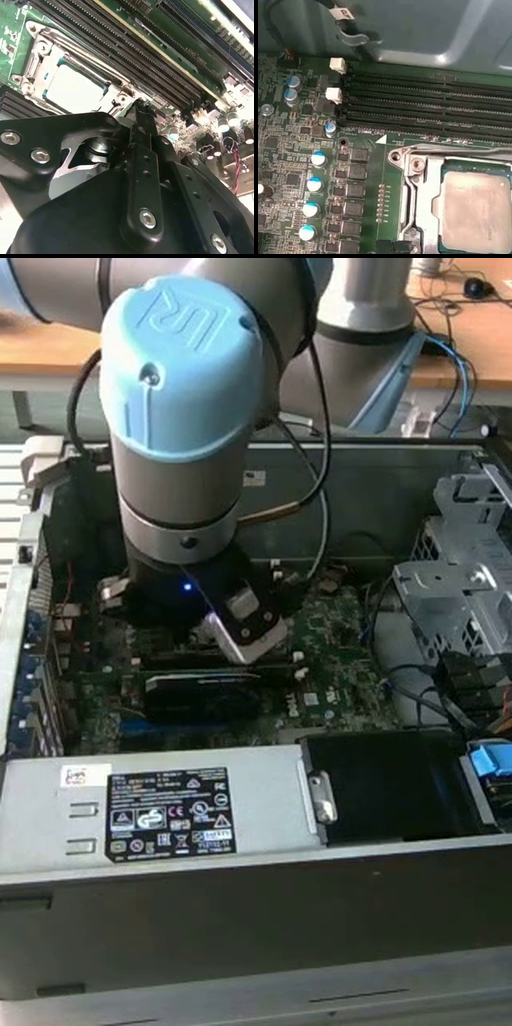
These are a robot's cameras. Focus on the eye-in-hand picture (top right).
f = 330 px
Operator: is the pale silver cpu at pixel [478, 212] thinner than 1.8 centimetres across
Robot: No
